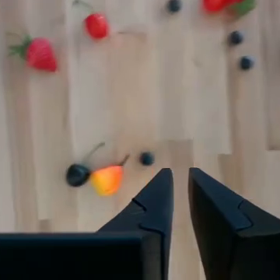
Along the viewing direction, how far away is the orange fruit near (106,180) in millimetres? 259 millimeters.
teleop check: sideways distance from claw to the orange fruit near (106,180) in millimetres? Left by 66 millimeters.
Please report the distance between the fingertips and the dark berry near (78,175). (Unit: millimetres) 183 millimeters.
